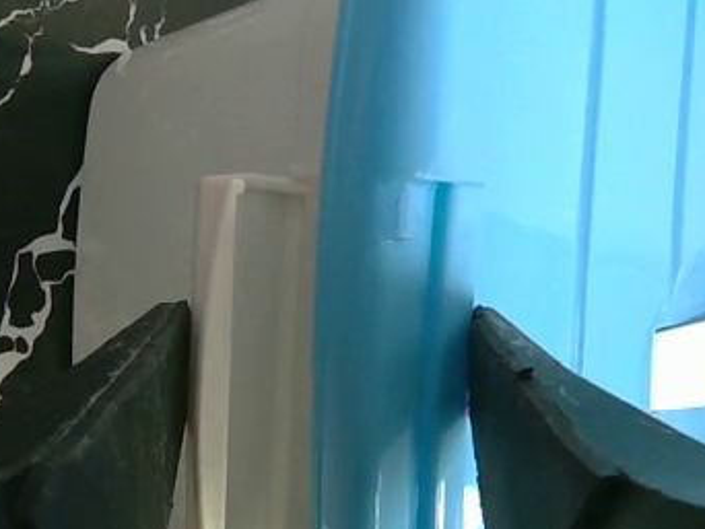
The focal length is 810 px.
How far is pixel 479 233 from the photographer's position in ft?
0.48

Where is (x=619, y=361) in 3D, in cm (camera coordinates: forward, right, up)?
(19.5, 6.4, -2.3)

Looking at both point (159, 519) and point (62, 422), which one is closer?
point (62, 422)

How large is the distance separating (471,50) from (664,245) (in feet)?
0.31

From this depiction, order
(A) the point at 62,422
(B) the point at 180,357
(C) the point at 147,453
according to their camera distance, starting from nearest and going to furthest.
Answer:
(A) the point at 62,422 → (C) the point at 147,453 → (B) the point at 180,357

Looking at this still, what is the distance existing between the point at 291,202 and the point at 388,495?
5.4 centimetres

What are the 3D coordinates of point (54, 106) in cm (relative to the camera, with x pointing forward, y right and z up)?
(27.6, -10.4, 5.6)

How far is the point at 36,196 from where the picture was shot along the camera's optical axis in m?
0.27

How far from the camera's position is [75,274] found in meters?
0.28

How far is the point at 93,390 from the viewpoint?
100 mm

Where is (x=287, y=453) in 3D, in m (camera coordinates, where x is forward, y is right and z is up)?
(0.148, -0.012, -0.034)

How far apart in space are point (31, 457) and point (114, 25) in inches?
9.51

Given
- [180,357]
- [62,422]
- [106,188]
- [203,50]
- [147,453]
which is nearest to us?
[62,422]

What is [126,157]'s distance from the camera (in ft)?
0.81

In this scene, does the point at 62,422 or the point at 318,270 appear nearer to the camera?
the point at 62,422

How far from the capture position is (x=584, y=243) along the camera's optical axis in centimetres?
18.2

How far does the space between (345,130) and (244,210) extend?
0.084 feet

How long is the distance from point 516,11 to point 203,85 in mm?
89

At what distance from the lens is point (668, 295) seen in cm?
20.9

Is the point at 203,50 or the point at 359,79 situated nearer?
the point at 359,79

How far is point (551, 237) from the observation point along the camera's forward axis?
0.567ft

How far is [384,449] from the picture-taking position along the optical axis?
136 mm

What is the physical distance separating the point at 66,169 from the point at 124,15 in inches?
2.42
